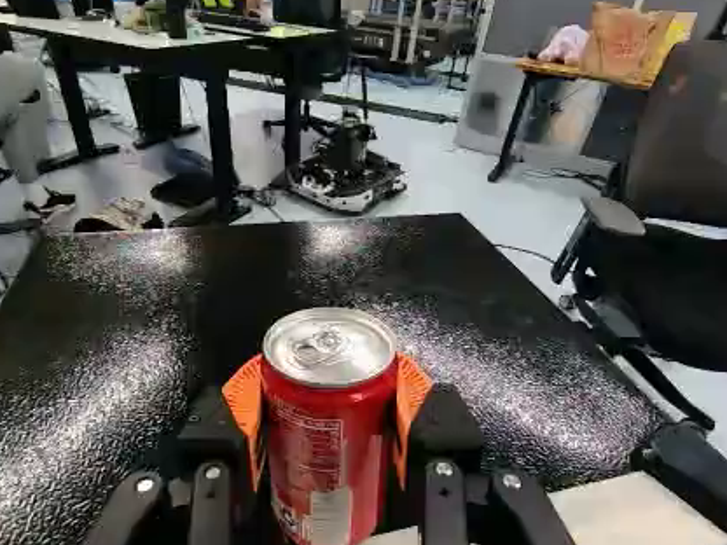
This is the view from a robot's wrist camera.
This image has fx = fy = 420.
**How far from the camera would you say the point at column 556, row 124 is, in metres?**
3.170m

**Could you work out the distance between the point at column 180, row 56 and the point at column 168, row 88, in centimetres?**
190.4cm

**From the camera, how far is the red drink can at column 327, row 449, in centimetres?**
16.0cm

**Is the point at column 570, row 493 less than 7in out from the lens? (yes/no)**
No

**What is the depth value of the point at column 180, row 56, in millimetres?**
1502mm

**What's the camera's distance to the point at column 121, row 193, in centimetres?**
227.9cm

